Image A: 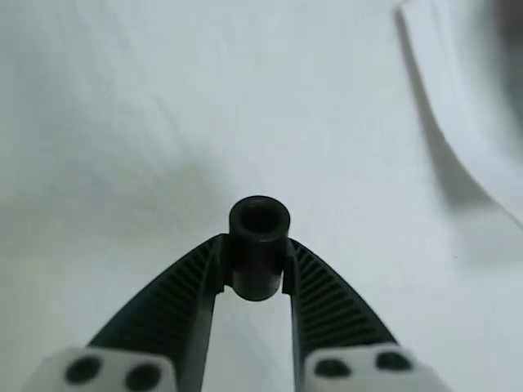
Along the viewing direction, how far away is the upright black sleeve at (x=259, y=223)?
128 mm
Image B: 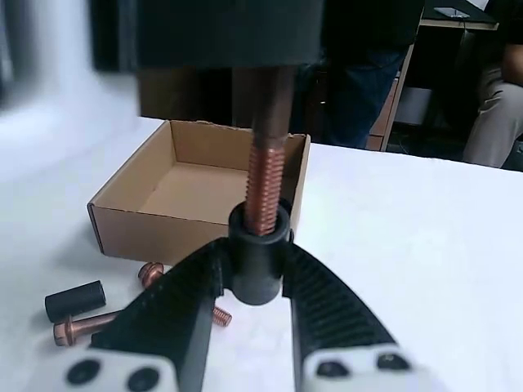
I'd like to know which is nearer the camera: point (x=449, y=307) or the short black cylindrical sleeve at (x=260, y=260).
the short black cylindrical sleeve at (x=260, y=260)
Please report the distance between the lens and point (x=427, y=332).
252 mm
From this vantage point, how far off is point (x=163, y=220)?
266 mm
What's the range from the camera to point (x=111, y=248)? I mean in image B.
293 mm
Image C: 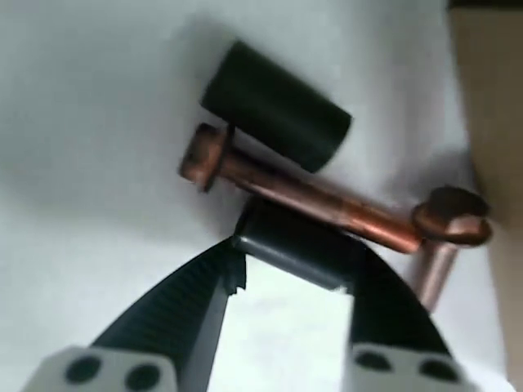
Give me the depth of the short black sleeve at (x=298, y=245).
118 mm
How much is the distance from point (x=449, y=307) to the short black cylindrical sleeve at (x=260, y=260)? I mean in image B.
212 mm
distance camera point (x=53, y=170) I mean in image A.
160 mm
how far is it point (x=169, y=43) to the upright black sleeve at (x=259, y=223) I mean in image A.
80 mm
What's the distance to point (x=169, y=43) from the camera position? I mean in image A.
144 mm
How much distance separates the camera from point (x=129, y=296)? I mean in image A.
178 mm
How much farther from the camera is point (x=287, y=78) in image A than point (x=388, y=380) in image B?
75 mm
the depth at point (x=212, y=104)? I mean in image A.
151 mm
